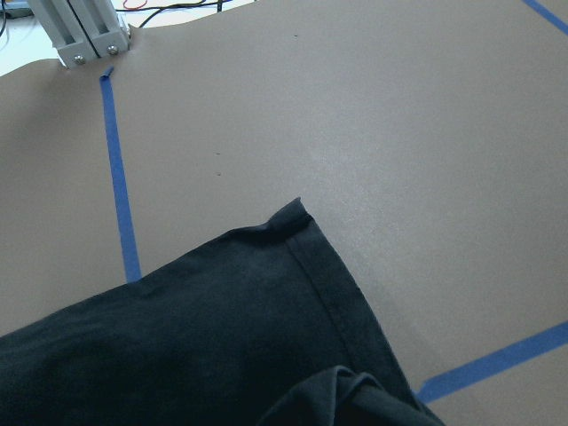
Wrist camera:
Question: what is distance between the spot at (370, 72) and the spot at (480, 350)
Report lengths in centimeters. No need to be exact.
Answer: The segment joining the spot at (370, 72) and the spot at (480, 350) has a length of 24 cm.

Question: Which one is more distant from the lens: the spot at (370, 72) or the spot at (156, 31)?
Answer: Of the spot at (370, 72) and the spot at (156, 31), the camera is farther from the spot at (156, 31).

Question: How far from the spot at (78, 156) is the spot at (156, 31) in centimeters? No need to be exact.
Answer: The segment joining the spot at (156, 31) and the spot at (78, 156) has a length of 17 cm.

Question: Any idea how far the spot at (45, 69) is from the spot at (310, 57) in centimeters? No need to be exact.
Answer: Measured point to point, the spot at (45, 69) and the spot at (310, 57) are 26 cm apart.

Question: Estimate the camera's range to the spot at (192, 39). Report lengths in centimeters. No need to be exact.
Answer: The estimated depth of the spot at (192, 39) from the camera is 41 cm.

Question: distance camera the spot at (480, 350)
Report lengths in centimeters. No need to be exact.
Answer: The estimated depth of the spot at (480, 350) from the camera is 22 cm.

